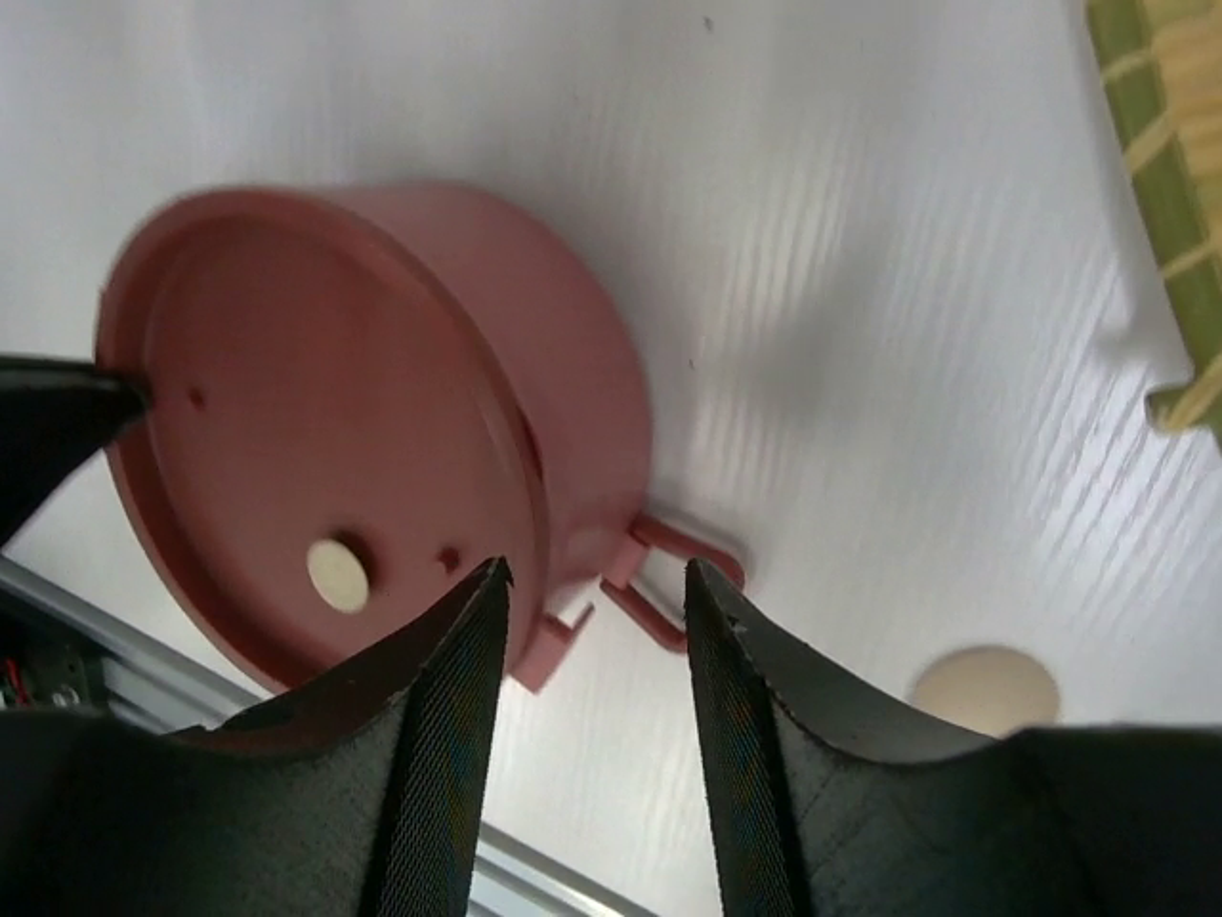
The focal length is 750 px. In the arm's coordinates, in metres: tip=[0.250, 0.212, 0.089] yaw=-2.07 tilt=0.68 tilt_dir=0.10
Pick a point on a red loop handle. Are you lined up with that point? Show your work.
Red loop handle: pixel (646, 530)
Spot straight below the gripper: (705, 457)
Error right in the image ≈ -0.016 m
Error up in the image ≈ -0.023 m
Image right, in the arm's axes = (cos(yaw), sin(yaw)) = (cos(-2.07), sin(-2.07)) = (-0.479, -0.878)
Image up, in the arm's axes = (-sin(yaw), cos(yaw)) = (0.878, -0.479)
Move = error right * image right + error up * image up = -0.016 * (-0.479, -0.878) + (-0.023) * (0.878, -0.479) = (-0.013, 0.025) m
New position = tip + move = (0.250, 0.212) + (-0.013, 0.025) = (0.237, 0.237) m
Length of the move = sqrt((-0.013)^2 + 0.025^2) = 0.028 m
Lined up (within 0.02 m)? 0.028 >= 0.02, so no
